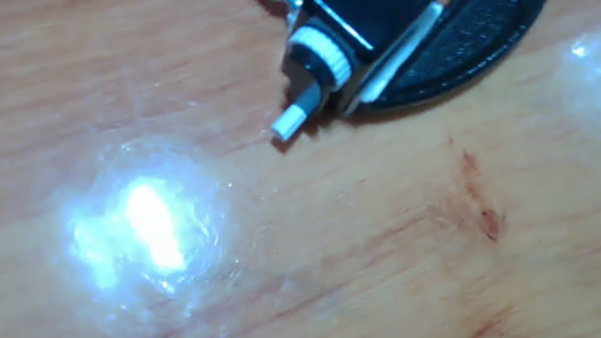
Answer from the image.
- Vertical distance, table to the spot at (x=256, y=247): 0 mm
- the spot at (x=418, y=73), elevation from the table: 21 mm
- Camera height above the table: 395 mm
